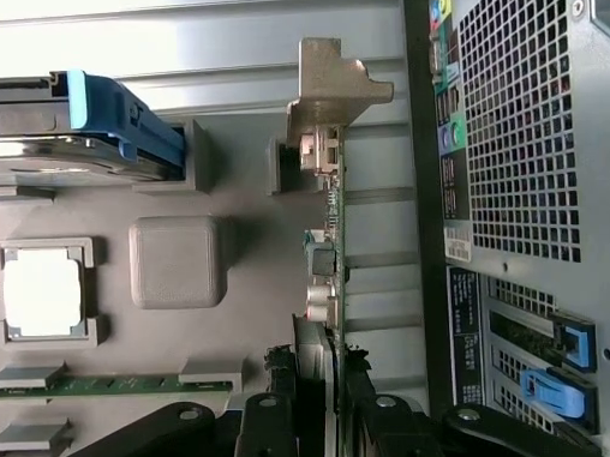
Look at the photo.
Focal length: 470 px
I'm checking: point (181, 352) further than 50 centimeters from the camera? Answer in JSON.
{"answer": false}

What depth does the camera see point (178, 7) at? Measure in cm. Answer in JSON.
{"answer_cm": 28.4}

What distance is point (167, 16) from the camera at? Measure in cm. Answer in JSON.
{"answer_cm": 28.4}

